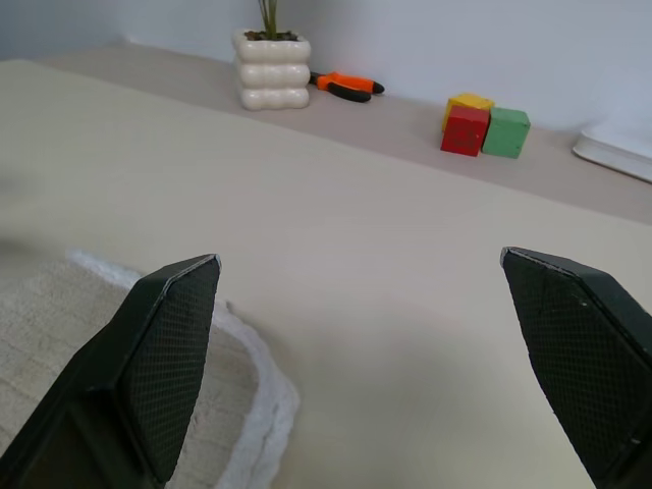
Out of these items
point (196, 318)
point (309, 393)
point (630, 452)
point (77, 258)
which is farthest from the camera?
point (77, 258)

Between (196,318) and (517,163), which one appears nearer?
(196,318)

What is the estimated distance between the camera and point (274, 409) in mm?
172

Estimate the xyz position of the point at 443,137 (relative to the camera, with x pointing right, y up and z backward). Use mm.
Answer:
(131, 114, -430)

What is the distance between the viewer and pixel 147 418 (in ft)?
0.205

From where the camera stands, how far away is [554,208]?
0.335 m

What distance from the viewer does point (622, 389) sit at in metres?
0.061

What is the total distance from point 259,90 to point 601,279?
1.592ft

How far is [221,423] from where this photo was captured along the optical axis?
0.165m

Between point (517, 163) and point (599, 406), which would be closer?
point (599, 406)

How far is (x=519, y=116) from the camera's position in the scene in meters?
0.426

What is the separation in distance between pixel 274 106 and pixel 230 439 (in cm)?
43.4

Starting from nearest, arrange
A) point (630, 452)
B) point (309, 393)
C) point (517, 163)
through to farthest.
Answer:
point (630, 452)
point (309, 393)
point (517, 163)

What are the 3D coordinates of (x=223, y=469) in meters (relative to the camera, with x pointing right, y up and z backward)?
(-0.037, -0.085, -0.150)

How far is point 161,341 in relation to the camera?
6.8 centimetres

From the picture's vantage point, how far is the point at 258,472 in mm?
150

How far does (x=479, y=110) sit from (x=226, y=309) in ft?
1.186

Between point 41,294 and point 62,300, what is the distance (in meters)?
0.013

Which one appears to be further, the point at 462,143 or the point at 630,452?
the point at 462,143

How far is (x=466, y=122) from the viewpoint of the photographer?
16.45 inches

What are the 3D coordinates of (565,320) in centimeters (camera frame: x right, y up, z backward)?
(4.6, -1.4, -7.4)

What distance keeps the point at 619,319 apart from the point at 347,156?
35.2cm
